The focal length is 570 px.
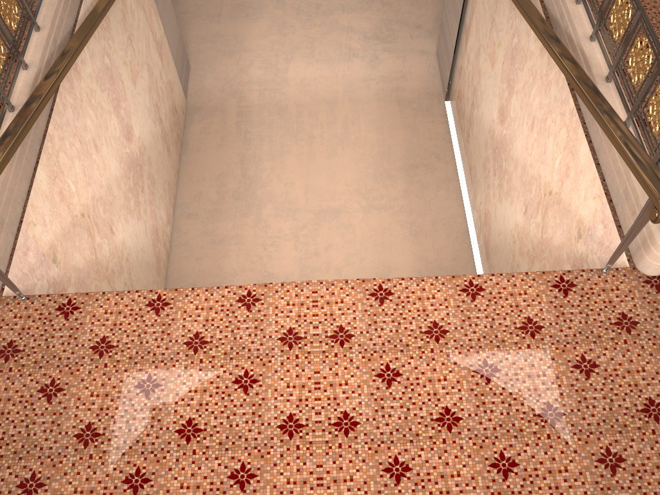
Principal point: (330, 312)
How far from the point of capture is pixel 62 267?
444 centimetres

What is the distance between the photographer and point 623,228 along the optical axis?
370 cm

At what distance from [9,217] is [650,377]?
13.5 ft

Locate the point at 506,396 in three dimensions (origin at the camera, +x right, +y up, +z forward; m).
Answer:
(0.99, -0.47, 3.20)

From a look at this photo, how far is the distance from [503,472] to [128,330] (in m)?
2.32

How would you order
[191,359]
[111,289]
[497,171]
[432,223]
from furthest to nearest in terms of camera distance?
1. [432,223]
2. [497,171]
3. [111,289]
4. [191,359]

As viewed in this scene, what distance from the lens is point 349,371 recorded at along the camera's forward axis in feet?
10.8

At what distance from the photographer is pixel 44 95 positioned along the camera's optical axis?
3.89 metres

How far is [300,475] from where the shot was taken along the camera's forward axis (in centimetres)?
303

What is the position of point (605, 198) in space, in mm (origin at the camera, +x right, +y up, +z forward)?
(1868, 776, 3849)

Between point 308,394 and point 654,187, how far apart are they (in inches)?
83.6

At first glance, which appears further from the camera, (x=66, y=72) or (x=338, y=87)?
(x=338, y=87)

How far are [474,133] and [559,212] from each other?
296 centimetres

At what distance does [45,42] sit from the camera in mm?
4408

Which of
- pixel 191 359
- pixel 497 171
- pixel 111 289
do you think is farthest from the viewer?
pixel 497 171

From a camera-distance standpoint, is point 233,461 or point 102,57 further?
point 102,57

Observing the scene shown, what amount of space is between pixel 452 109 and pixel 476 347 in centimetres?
601

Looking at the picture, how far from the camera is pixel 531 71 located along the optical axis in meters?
5.11

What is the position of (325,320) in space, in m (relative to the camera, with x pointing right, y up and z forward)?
(-0.03, -0.05, 3.46)

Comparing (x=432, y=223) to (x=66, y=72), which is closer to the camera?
(x=66, y=72)

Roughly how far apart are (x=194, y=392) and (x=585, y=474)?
7.15 ft

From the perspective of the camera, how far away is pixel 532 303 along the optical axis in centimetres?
348

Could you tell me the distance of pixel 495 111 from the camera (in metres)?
6.24
